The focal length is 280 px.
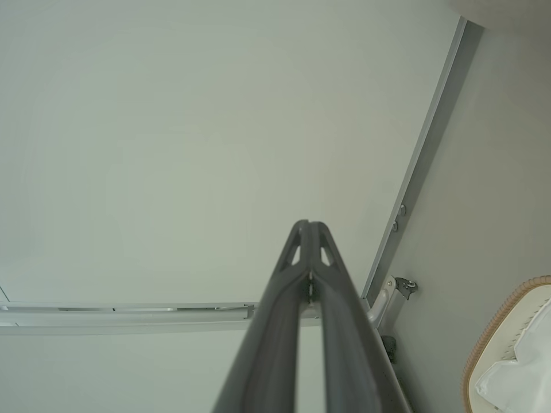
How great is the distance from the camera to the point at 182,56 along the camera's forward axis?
1.892 ft

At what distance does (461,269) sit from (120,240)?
87.4cm

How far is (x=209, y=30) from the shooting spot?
55.5 cm

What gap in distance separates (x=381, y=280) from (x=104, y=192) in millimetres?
890

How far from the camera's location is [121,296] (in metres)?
0.926

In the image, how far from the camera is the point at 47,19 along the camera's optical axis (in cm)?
52.5

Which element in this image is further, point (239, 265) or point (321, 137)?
point (239, 265)

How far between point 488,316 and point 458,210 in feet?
0.786

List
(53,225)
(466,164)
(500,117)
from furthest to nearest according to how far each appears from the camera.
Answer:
(53,225)
(466,164)
(500,117)

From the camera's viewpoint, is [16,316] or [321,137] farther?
[16,316]

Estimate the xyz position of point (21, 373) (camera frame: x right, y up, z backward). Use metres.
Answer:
(-0.606, -0.399, -0.693)

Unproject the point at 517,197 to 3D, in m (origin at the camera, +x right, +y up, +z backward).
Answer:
(0.452, 0.017, -0.480)

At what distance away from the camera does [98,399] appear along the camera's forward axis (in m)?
0.664

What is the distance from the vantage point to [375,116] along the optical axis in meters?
0.651

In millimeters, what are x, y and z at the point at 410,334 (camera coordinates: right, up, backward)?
(406, -388, -814)

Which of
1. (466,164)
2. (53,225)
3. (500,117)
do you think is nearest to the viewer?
(500,117)

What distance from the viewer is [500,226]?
0.516 meters

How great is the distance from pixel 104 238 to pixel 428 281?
89.0 centimetres

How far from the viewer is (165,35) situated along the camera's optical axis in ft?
1.824

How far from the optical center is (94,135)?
0.643 m

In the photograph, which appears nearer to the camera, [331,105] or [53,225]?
[331,105]

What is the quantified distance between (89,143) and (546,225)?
0.910 meters

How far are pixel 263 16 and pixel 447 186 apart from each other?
0.574m
